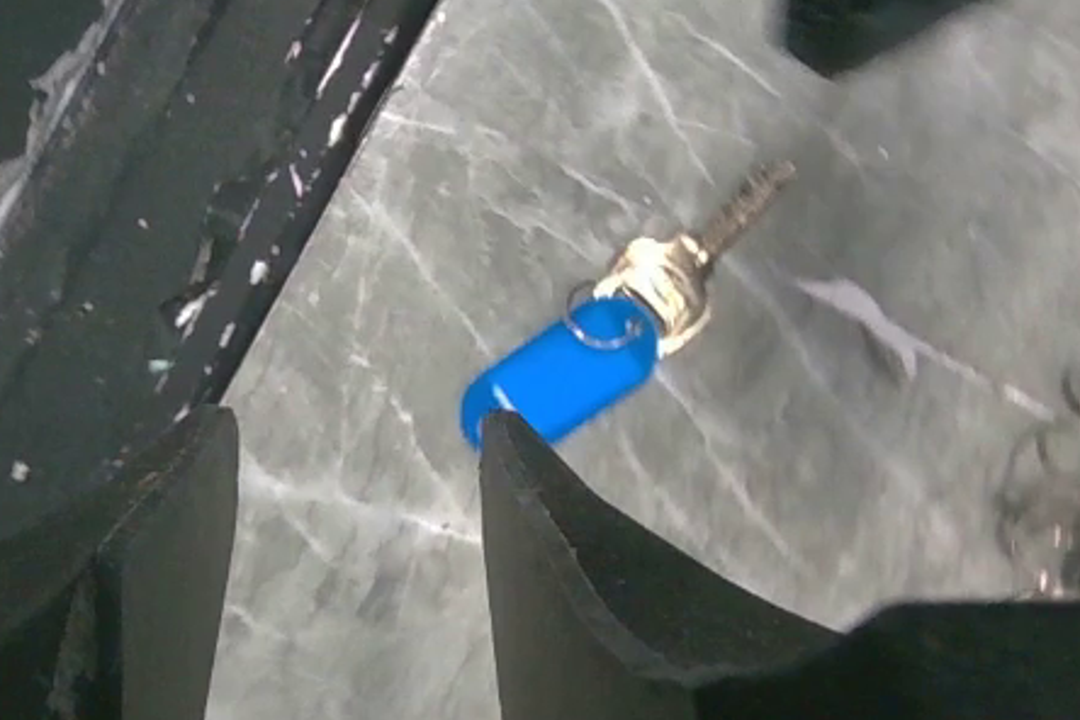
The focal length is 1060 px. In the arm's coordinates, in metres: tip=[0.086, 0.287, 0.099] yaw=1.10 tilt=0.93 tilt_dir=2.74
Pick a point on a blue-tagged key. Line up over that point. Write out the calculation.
Blue-tagged key: at (633, 319)
Where the gripper would land: (402, 407)
Gap right in the picture ≈ 0.053 m
Gap up in the picture ≈ 0.020 m
Picture right, in the arm's axes = (cos(yaw), sin(yaw)) = (cos(1.10), sin(1.10)) = (0.454, 0.891)
Picture up, in the arm's axes = (-sin(yaw), cos(yaw)) = (-0.891, 0.454)
Move = gap right × picture right + gap up × picture up = 0.053 × (0.454, 0.891) + 0.020 × (-0.891, 0.454) = (0.006, 0.056) m
Goal = tip + move = (0.086, 0.287) + (0.006, 0.056) = (0.092, 0.343) m
Distance to move = √(0.006² + 0.056²) = 0.056 m
Lined up already (within 0.02 m)? 0.056 ≥ 0.02, so no
